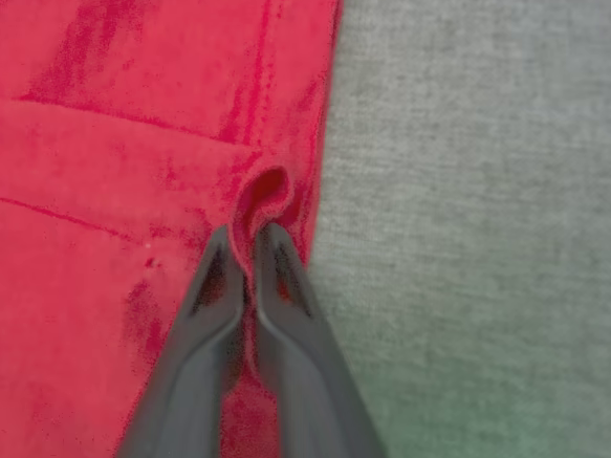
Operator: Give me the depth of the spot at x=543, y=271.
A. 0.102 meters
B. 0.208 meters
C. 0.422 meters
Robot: A. 0.102 meters
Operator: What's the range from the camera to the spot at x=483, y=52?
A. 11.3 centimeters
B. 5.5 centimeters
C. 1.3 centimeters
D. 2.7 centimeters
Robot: A. 11.3 centimeters
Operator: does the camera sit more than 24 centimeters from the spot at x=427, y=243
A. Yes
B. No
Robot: B. No
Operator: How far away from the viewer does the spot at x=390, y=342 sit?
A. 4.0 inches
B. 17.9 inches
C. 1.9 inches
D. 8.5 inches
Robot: A. 4.0 inches
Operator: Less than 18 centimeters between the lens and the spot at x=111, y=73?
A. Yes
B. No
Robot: A. Yes
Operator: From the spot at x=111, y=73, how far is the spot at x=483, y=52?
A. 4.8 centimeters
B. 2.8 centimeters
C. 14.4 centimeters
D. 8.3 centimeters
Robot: D. 8.3 centimeters
